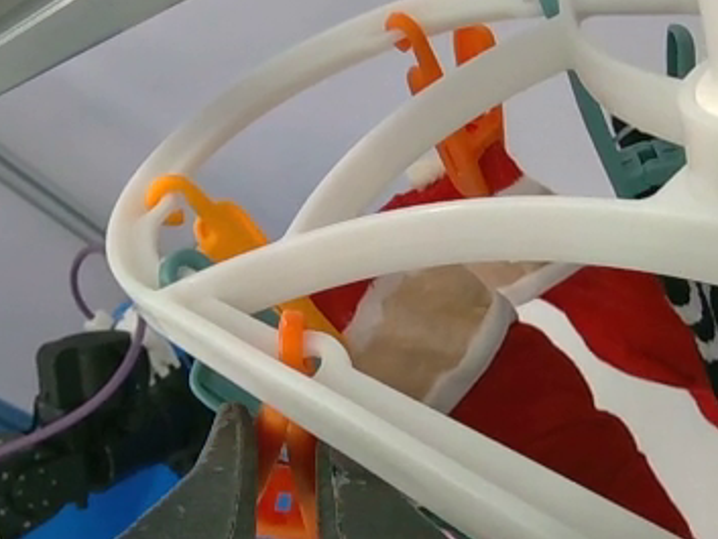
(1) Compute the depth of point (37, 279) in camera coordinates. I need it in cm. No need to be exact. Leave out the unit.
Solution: 95
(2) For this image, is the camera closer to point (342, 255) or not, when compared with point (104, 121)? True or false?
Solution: True
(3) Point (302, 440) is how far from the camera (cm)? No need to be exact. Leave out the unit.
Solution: 12
